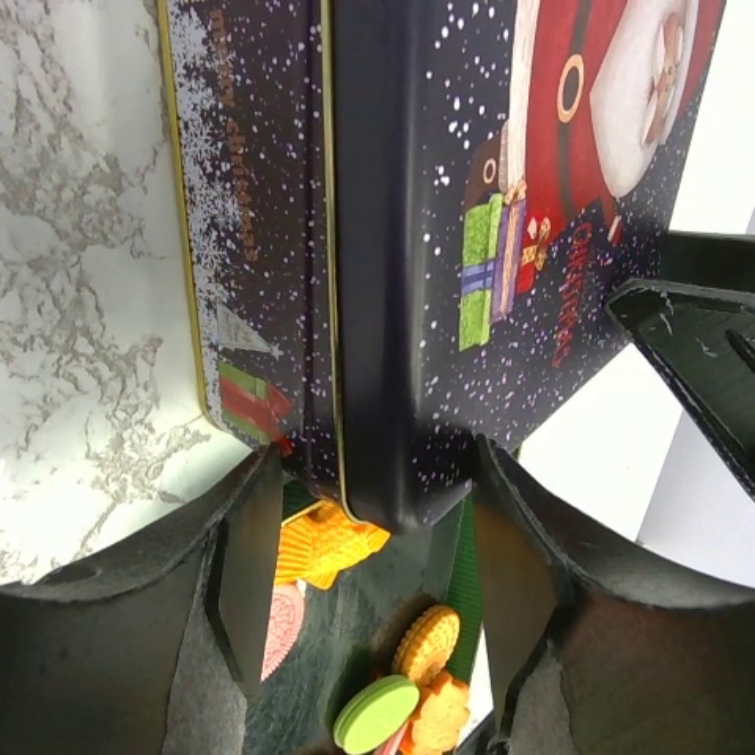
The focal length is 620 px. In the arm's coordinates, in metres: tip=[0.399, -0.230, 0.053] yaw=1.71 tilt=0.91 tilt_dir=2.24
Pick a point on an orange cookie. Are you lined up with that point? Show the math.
Orange cookie: pixel (425, 651)
Where the gripper would land if lowered straight down: (373, 456)
Offset right in the image: about 0.084 m
Offset up in the image: about -0.181 m
Image right, in the arm's axes = (cos(yaw), sin(yaw)) = (cos(1.71), sin(1.71)) = (-0.139, 0.990)
Image up, in the arm's axes = (-sin(yaw), cos(yaw)) = (-0.990, -0.139)
Move = offset right * image right + offset up * image up = 0.084 * (-0.139, 0.990) + (-0.181) * (-0.990, -0.139) = (0.168, 0.108) m
New position = tip + move = (0.399, -0.230) + (0.168, 0.108) = (0.567, -0.122) m
Length of the move = sqrt(0.168^2 + 0.108^2) = 0.200 m
Lined up (within 0.02 m)? 0.200 >= 0.02, so no
